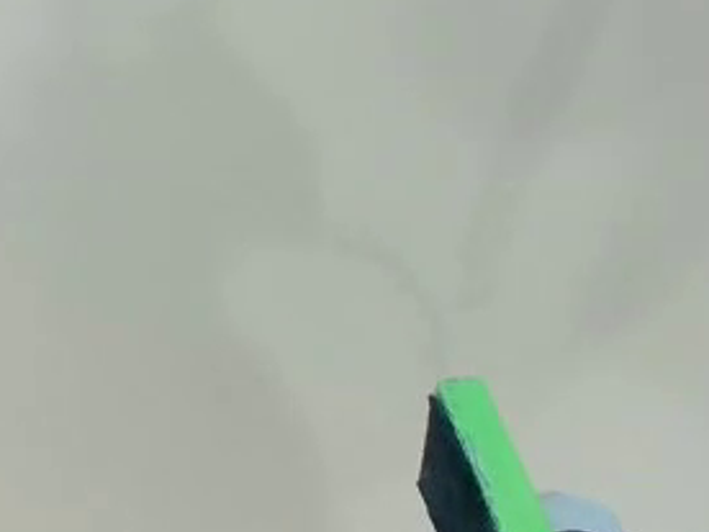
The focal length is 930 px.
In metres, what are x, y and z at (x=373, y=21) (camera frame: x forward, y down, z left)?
(0.384, -0.102, -0.010)

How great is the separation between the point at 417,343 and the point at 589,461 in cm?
9.0

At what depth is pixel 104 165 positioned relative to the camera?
376 millimetres

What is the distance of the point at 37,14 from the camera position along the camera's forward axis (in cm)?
37.7

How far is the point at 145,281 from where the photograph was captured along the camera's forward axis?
1.230ft

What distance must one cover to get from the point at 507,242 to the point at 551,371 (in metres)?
0.056

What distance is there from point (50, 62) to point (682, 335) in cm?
29.5

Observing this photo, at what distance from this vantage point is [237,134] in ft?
1.244

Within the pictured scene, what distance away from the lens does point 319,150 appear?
38.1 cm

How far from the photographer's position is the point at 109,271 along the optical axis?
1.229 ft

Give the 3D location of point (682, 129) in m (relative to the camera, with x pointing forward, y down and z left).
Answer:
(0.389, -0.055, -0.144)

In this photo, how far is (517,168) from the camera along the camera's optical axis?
38.5 centimetres

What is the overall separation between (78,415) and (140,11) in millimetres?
173

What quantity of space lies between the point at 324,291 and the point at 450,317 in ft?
0.172

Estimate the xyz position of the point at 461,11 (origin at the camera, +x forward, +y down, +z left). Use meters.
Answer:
(0.386, -0.106, -0.048)

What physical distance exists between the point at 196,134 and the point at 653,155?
7.69 inches

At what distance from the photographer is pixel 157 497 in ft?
1.219

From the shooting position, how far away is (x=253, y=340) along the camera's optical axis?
0.376 meters
